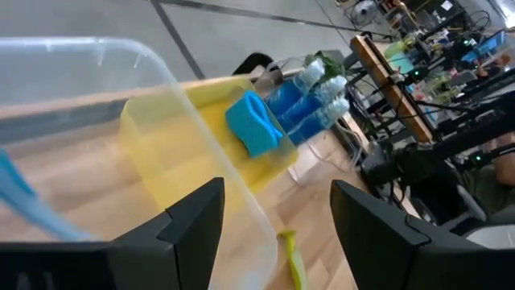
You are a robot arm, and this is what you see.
Is the gripper going to be short of the blue sponge seen at <251, 126> even after moving 20 cm in the direction it points? Write 1 for yes and 0 for no.
1
The tall bin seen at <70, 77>: lateral and vertical shift needed to align the TCP?
16.7 cm left, 3.6 cm up
Tell me the sideways offset of the blue sponge seen at <251, 126> relative to the end effector.
2.6 cm left
